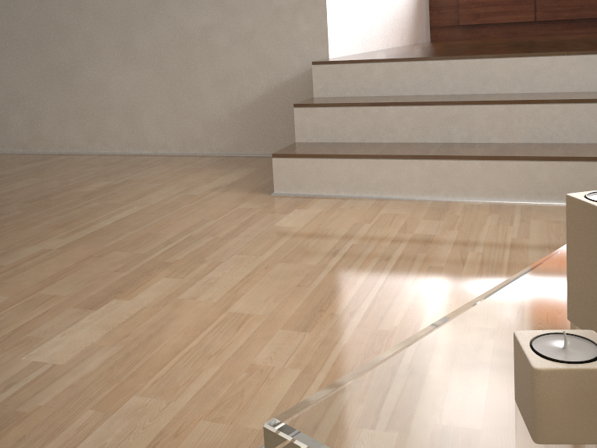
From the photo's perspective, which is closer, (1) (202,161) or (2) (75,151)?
(1) (202,161)

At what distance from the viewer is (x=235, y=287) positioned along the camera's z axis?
5.27ft

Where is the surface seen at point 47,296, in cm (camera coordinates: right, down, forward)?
(-58, 16, 162)

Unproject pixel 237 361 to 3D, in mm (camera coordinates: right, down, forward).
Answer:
(-107, 238, 1259)

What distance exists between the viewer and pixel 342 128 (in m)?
2.57

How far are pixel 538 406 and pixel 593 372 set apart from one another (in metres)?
0.05

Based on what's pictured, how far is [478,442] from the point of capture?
1.82ft

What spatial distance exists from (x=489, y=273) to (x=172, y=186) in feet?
4.81

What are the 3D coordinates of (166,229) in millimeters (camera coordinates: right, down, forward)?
(-400, 16, 2103)

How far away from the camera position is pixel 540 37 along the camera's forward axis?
15.8 feet

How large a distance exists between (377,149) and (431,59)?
512 mm

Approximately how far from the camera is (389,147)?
7.93ft

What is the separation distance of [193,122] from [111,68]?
1.75ft

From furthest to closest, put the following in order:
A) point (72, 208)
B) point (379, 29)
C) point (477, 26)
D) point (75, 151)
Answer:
1. point (477, 26)
2. point (379, 29)
3. point (75, 151)
4. point (72, 208)

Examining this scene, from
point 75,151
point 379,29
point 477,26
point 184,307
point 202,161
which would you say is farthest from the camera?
point 477,26

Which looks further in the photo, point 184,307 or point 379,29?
point 379,29

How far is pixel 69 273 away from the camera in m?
1.76

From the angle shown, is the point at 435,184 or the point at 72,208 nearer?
the point at 435,184

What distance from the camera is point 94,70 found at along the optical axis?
3449mm

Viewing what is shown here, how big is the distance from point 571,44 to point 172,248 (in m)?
2.21

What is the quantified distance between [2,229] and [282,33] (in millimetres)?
1506

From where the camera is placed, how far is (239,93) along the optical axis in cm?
321

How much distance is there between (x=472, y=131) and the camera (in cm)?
242
